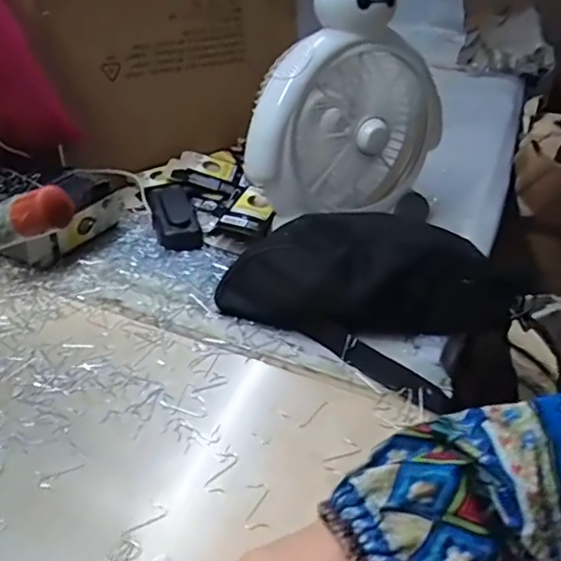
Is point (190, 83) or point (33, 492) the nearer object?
point (33, 492)

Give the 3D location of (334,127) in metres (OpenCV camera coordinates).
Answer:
(0.061, -0.174, 0.646)

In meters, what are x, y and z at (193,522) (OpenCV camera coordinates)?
(-0.059, 0.165, 0.391)

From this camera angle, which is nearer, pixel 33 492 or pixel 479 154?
pixel 33 492

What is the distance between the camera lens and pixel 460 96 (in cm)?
118.3

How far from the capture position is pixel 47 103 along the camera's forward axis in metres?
0.620

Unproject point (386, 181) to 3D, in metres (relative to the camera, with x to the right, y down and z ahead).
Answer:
(0.129, -0.120, 0.692)

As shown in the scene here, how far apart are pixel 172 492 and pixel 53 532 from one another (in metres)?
0.081

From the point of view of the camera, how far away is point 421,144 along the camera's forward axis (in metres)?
0.715

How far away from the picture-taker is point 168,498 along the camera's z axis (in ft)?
1.325

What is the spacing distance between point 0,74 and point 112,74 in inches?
6.13

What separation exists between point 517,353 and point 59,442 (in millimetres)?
511

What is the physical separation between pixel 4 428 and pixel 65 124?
35.1 cm

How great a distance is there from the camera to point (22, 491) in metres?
0.404

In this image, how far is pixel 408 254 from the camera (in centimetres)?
49.9

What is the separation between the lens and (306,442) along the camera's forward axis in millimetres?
449

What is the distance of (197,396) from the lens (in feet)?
1.570

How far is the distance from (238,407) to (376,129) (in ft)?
1.088

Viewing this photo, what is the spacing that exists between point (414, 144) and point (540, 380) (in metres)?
0.319

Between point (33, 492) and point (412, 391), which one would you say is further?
point (412, 391)

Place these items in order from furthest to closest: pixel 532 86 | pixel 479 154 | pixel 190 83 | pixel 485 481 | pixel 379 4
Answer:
1. pixel 532 86
2. pixel 479 154
3. pixel 190 83
4. pixel 379 4
5. pixel 485 481

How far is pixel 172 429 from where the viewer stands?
0.452 meters

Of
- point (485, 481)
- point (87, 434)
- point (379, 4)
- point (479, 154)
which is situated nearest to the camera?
point (485, 481)
